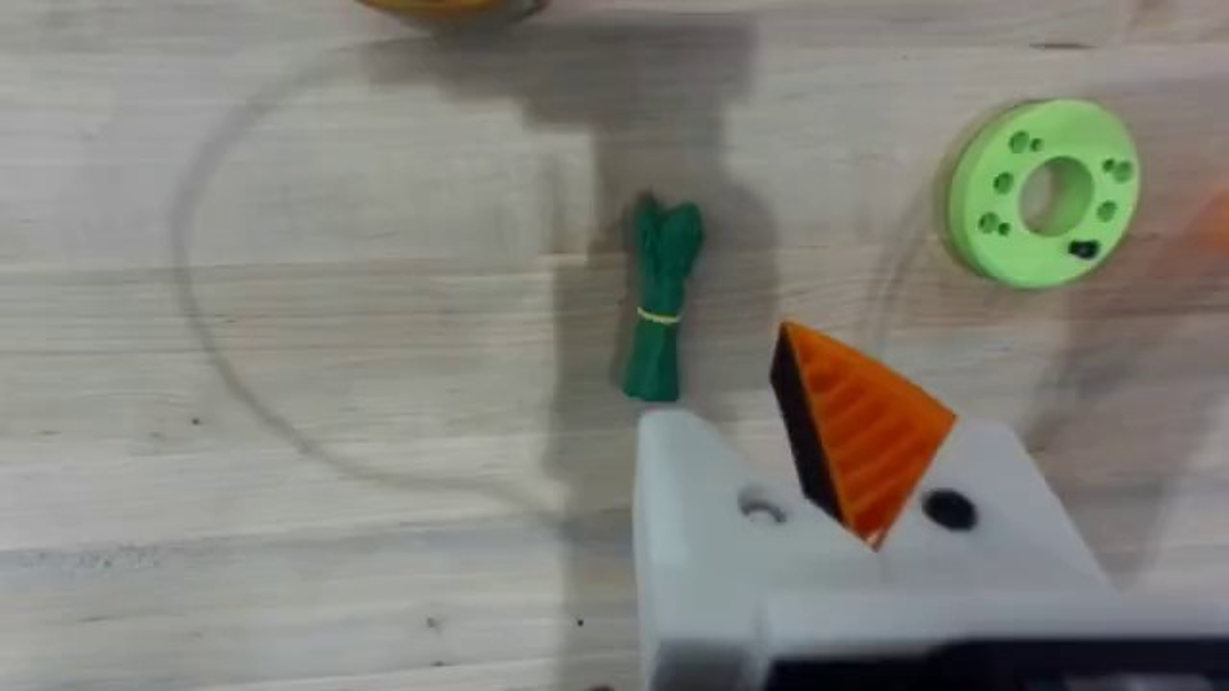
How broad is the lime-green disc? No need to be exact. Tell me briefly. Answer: 9 cm, roughly.
